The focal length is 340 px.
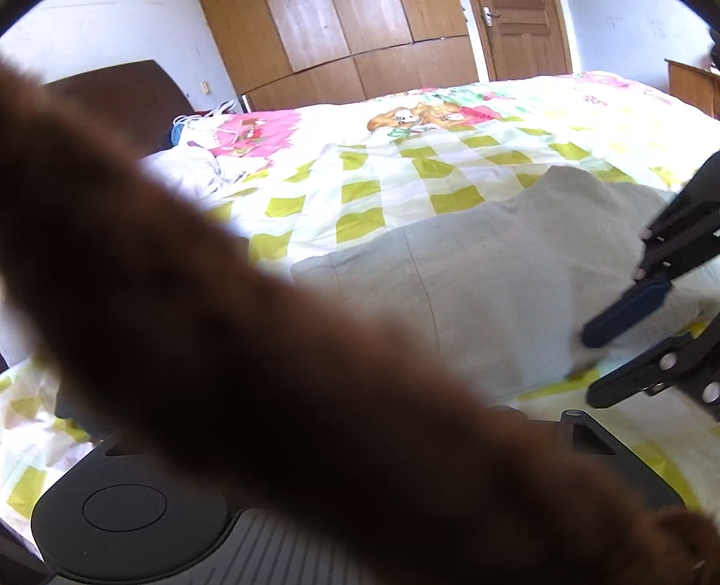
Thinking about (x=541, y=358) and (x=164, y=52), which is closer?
(x=541, y=358)

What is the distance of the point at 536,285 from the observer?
0.214m

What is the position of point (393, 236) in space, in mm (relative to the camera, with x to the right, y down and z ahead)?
(30, -67, 300)

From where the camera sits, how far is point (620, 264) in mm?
209

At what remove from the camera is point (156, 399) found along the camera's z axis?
7.4cm

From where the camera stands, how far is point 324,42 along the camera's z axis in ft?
5.605

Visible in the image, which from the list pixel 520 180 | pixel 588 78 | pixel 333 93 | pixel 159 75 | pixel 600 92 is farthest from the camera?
pixel 333 93

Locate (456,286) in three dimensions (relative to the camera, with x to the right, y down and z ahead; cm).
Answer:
(6.8, -1.6, 23.2)

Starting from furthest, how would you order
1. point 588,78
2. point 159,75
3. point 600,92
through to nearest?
1. point 159,75
2. point 588,78
3. point 600,92

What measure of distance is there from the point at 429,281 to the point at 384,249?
0.063 m

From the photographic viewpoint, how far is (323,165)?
550 mm

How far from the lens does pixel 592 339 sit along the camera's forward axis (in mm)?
154

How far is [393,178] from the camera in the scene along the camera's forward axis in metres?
0.438

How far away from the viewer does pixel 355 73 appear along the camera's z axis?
1872mm

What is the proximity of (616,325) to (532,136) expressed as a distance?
45.7 cm

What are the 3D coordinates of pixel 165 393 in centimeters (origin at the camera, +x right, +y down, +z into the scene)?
(-5.1, 2.2, 7.5)

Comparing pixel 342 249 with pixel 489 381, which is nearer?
pixel 489 381

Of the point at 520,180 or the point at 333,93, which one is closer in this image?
the point at 520,180

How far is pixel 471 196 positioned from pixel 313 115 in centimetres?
95.4

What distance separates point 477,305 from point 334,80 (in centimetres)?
232.0

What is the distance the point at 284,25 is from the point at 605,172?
2295 mm

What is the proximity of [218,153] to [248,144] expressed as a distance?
105 millimetres

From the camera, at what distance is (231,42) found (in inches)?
64.78
